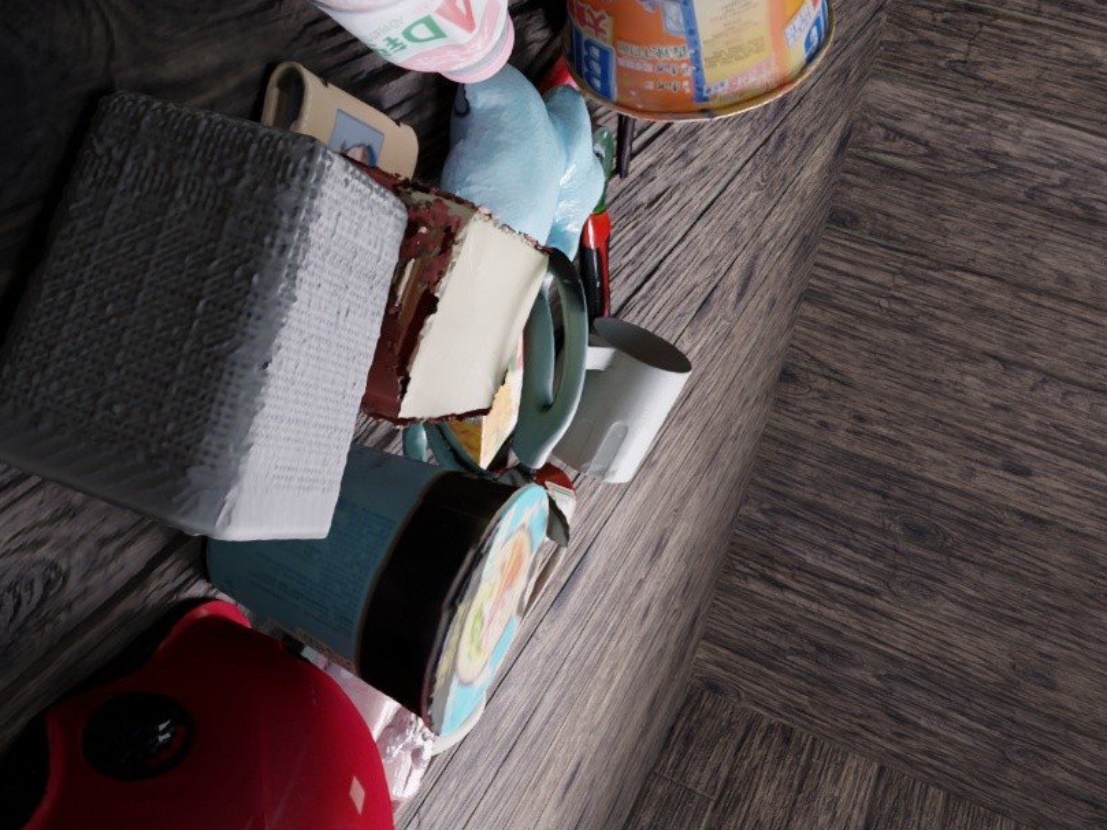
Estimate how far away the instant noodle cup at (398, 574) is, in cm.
53.8
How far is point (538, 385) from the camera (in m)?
0.61
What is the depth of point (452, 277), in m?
0.47
